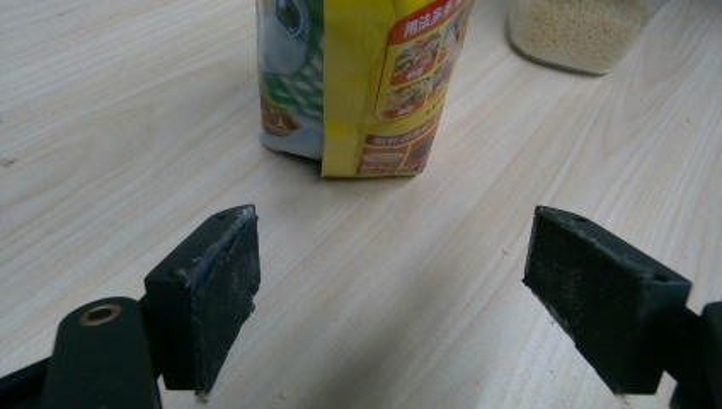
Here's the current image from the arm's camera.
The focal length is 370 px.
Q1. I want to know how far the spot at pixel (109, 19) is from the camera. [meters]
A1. 0.207 meters

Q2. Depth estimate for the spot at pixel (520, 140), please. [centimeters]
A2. 19.4 centimeters

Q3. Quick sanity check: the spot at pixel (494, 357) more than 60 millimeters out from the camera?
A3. yep

